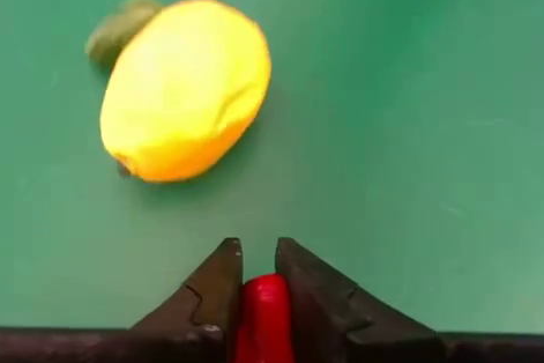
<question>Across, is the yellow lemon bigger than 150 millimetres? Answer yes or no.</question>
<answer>no</answer>
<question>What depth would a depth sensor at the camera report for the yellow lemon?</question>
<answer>about 106 millimetres</answer>
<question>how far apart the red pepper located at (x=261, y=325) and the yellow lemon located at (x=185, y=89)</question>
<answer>about 66 millimetres</answer>
